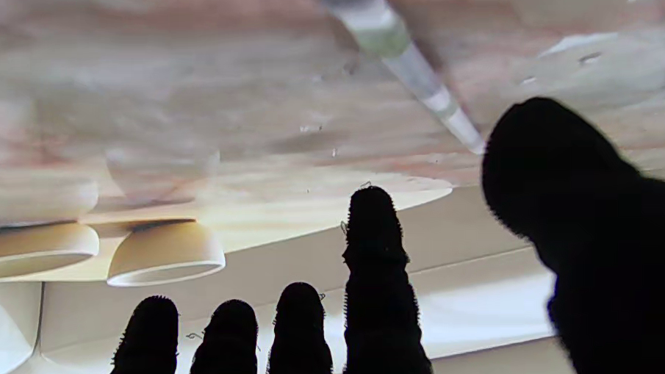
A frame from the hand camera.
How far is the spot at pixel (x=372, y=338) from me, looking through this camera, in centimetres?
10.8 cm.
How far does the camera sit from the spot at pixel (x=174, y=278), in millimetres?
423 mm.
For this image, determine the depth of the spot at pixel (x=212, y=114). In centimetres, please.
14.3 cm.
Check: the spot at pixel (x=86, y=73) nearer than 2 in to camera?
No.
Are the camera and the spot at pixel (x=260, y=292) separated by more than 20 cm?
Yes.
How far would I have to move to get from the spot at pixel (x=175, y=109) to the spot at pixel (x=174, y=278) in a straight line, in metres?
0.338 m.
